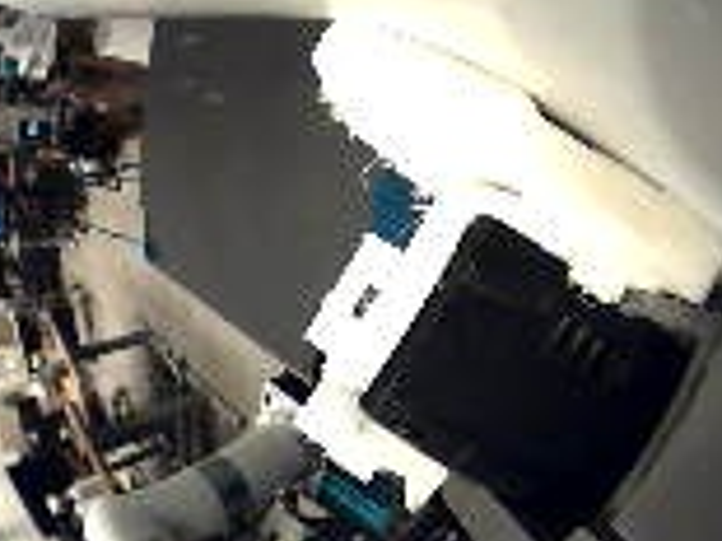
Which of point (221, 482) and point (90, 450) is the camera farther from?
point (90, 450)
Which is more close to camera, point (142, 356) or point (104, 347)?
point (104, 347)
Okay, how far behind point (165, 30) does point (142, 398) sit? [feet]
8.0 feet
Give an estimate of the distance between point (104, 347) and point (165, 30). [feet]
8.2 feet
how far is it point (142, 356) to point (90, 450)
[feet]
5.1 feet
Can you estimate how far point (221, 482) is from point (142, 398)? [feet]
10.8 feet
Guess how far point (211, 62) is from the lens. [feet]
1.3 feet
